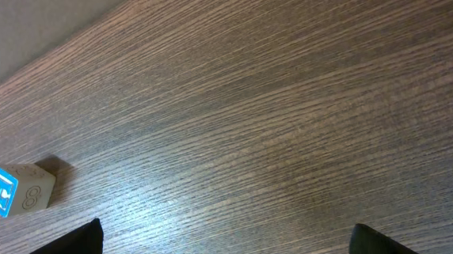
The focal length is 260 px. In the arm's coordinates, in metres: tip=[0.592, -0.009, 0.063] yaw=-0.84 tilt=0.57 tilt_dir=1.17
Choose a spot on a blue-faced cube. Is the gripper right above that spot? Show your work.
Blue-faced cube: at (20, 184)
Going straight down, the gripper lands at: (255, 206)
Offset right in the picture ≈ -0.160 m
Offset up in the picture ≈ 0.010 m
Picture right, in the arm's axes = (cos(yaw), sin(yaw)) = (cos(-0.84), sin(-0.84)) = (0.667, -0.745)
Picture up, in the arm's axes = (-sin(yaw), cos(yaw)) = (0.745, 0.667)
Move = offset right · picture right + offset up · picture up = -0.160 · (0.667, -0.745) + 0.010 · (0.745, 0.667) = (-0.099, 0.126) m
New position = tip + move = (0.592, -0.009) + (-0.099, 0.126) = (0.493, 0.117) m
Distance to move = √((-0.099)² + 0.126²) = 0.160 m
Lined up (within 0.02 m)? 0.160 ≥ 0.02, so no
